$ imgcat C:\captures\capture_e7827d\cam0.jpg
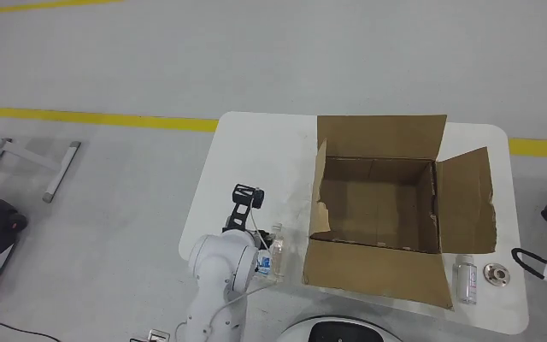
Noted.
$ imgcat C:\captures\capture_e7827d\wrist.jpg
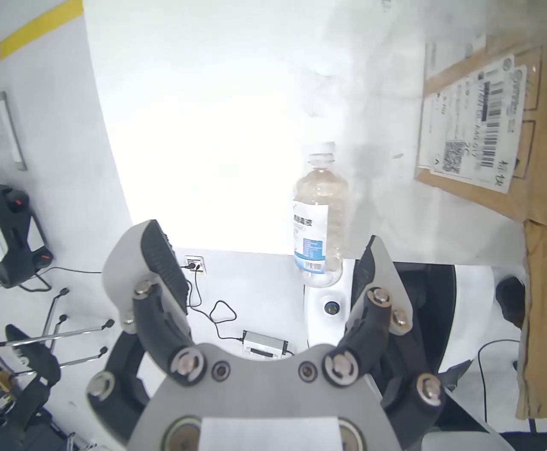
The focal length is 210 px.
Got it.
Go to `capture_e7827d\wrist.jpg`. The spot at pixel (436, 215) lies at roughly 26.3 cm from the camera.
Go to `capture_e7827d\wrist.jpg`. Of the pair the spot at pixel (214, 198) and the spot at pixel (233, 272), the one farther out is the spot at pixel (233, 272).
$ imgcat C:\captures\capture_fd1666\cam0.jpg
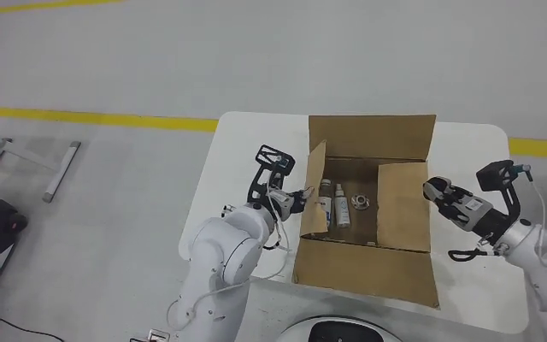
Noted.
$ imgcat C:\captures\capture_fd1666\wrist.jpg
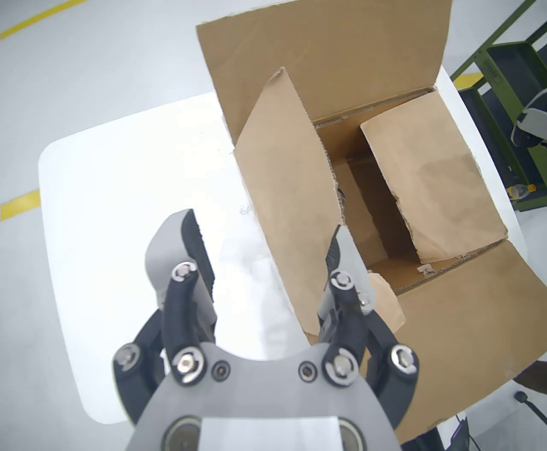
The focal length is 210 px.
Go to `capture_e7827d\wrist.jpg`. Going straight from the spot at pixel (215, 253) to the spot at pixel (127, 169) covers 79.6 cm.
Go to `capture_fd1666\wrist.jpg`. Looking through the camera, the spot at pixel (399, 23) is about 20.2 cm away.
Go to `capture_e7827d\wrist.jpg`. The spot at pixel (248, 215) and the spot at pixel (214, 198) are 6.2 cm apart.
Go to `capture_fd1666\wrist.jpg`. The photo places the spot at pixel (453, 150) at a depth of 26.2 cm.
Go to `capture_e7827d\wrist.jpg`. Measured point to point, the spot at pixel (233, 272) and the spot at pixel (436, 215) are 98.0 cm apart.
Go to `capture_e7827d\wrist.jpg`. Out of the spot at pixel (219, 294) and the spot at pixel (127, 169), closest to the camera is the spot at pixel (127, 169).
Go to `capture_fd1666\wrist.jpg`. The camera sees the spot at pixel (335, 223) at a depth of 14.7 cm.
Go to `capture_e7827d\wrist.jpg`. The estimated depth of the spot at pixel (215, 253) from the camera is 109.8 cm.
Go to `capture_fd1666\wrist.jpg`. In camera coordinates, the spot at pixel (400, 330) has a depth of 21.1 cm.
